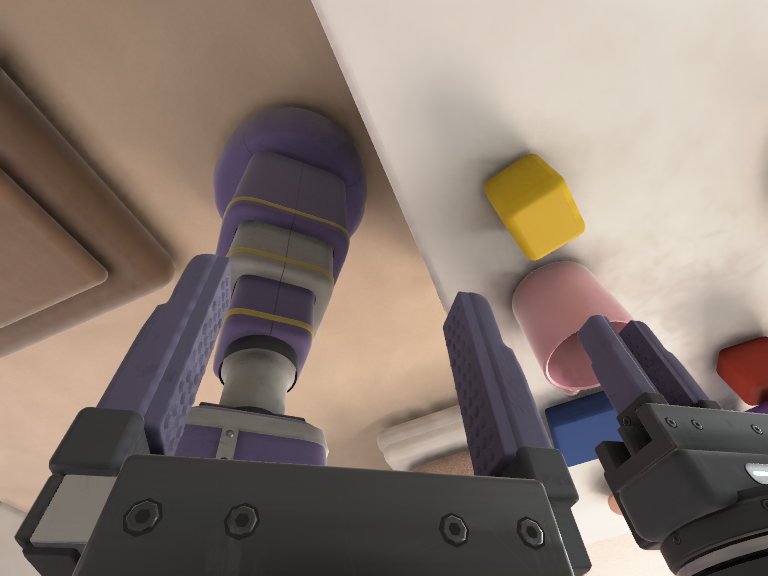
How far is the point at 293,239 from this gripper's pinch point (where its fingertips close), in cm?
70.9

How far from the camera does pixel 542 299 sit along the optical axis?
37.9 centimetres

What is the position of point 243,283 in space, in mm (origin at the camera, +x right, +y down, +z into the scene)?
(-240, -8, 704)

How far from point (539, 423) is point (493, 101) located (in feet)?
0.915

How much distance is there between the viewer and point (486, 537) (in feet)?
0.209

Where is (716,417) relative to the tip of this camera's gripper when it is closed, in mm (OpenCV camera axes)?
(151, 52, 42)

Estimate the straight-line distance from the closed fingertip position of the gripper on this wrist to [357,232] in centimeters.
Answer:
132.0

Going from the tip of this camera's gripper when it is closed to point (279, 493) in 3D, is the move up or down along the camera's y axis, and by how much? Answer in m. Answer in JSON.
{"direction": "down", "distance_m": 0.029}

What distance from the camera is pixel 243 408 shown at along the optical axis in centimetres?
54.0

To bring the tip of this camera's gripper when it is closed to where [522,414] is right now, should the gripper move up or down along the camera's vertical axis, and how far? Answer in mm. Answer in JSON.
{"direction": "down", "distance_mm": 28}

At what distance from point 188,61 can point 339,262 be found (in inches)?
27.82

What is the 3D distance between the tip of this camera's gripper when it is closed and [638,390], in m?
0.148

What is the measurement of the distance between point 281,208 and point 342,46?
0.576 meters

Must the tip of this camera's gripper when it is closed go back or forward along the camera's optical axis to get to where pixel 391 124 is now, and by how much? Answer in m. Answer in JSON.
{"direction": "forward", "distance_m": 0.183}

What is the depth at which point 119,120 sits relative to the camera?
3.767 ft

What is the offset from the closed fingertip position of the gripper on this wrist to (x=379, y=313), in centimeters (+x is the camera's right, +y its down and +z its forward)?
(-0.6, 10.1, 153.5)

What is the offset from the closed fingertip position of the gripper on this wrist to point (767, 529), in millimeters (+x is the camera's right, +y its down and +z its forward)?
(136, 76, 3)

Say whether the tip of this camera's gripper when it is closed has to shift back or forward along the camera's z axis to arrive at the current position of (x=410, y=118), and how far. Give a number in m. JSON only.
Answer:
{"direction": "forward", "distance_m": 0.182}

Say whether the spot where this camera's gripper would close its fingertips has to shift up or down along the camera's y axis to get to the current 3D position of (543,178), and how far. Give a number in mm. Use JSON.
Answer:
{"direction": "up", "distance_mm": 81}

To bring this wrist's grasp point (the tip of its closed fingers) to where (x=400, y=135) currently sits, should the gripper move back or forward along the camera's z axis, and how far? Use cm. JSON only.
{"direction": "forward", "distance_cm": 18.9}
